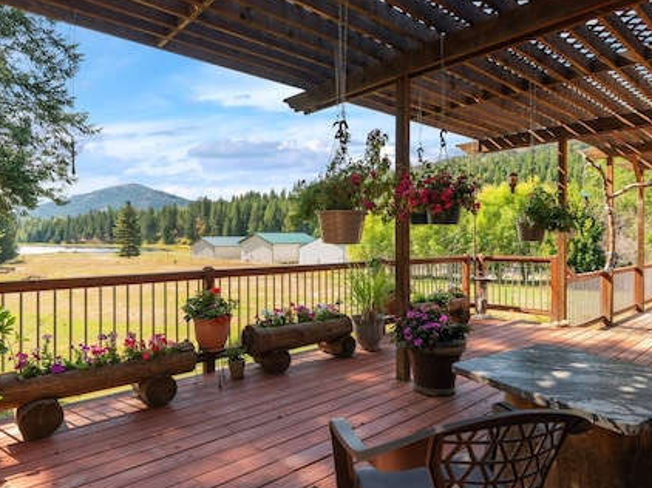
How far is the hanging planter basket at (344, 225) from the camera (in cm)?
316.8
